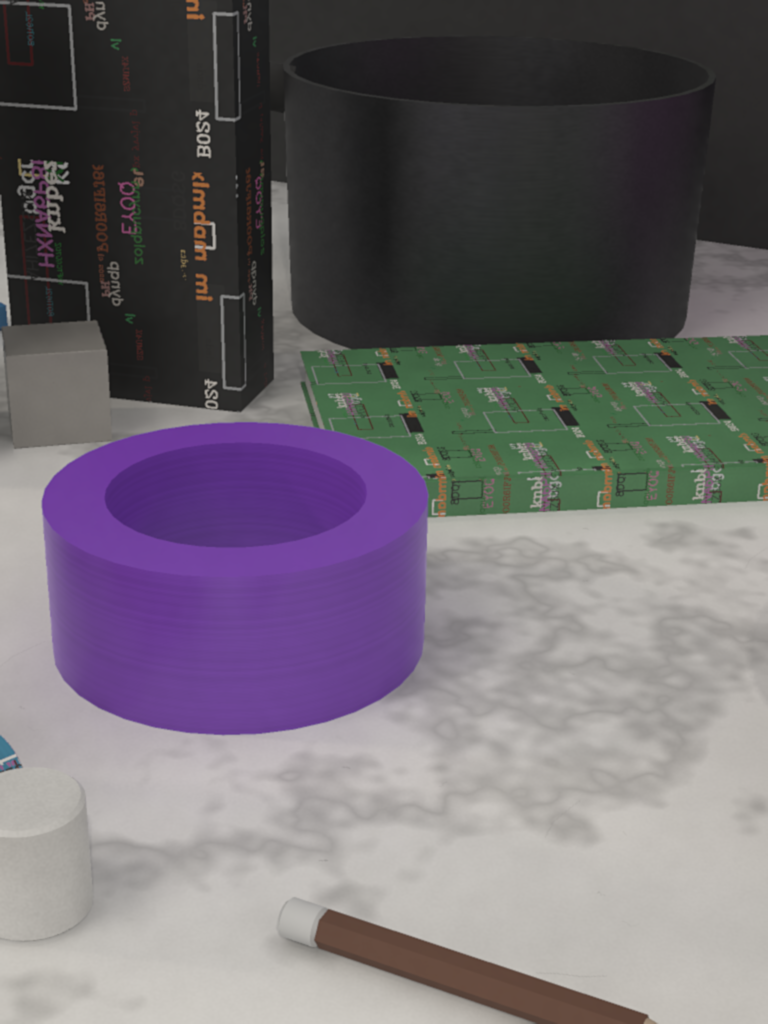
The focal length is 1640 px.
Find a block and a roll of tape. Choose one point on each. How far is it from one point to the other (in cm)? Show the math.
Block: pixel (57, 384), depth: about 62.3 cm
Roll of tape: pixel (237, 604), depth: about 42.9 cm
Gap across the image: about 11.3 cm
Depth gap = 62.3 - 42.9 = 19.4 cm
Distance = sqrt(gap across the image^2 + depth gap^2) = sqrt(11.3^2 + 19.4^2) = 22.5 cm
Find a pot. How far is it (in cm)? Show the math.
Position in the image: (491, 189)
Edge pixels: (287, 196), (702, 182)
Size in the image = sqrt((702 - 287)^2 + (196 - 182)^2) = 415 px
Real size: about 19.0 cm
Depth = focal length * real size / size in the image = 1640 * 19.0 / 415 = 75.1 cm
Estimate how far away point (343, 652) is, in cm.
44.6
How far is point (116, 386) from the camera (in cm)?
67.8
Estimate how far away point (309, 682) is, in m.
0.44
